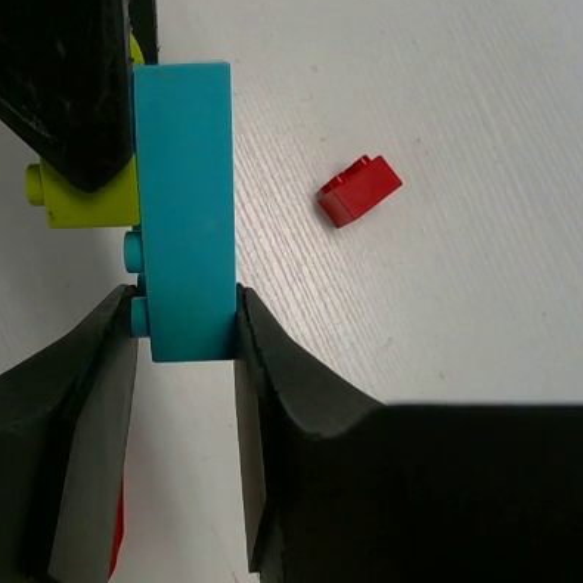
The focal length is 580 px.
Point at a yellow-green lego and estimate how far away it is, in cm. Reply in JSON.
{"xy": [71, 207], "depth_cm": 12.0}
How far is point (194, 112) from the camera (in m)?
0.12
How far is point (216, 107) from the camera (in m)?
0.12
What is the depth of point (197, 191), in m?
0.12
